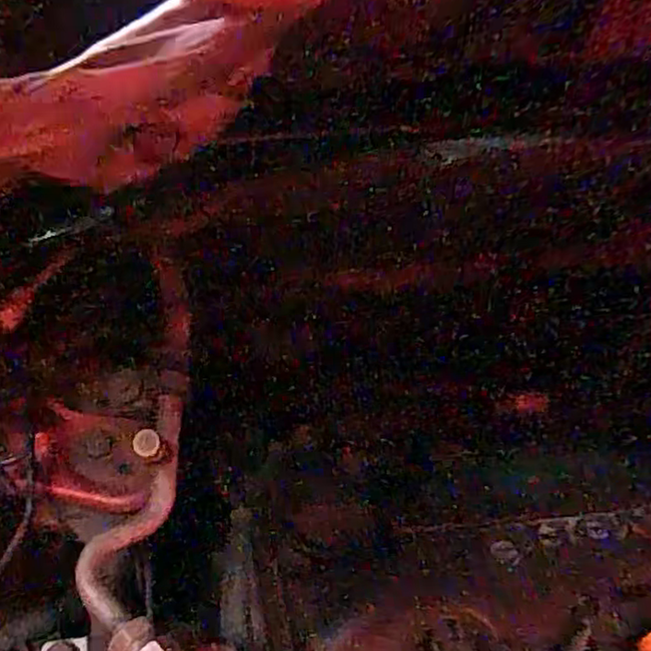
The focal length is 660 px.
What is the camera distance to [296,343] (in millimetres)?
463

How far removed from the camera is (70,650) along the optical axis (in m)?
0.38

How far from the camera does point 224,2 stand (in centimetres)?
37.6

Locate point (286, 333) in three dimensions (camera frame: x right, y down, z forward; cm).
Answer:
(-2.9, 0.7, 46.1)

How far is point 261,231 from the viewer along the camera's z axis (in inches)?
17.29

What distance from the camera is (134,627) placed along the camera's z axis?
29.8cm

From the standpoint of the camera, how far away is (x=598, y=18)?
434 millimetres

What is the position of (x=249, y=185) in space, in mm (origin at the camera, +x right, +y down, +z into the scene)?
(-49, -83, 426)

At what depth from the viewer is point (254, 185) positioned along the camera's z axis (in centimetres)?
42.6

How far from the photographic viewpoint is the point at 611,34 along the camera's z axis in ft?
1.42

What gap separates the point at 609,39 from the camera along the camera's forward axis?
1.421ft
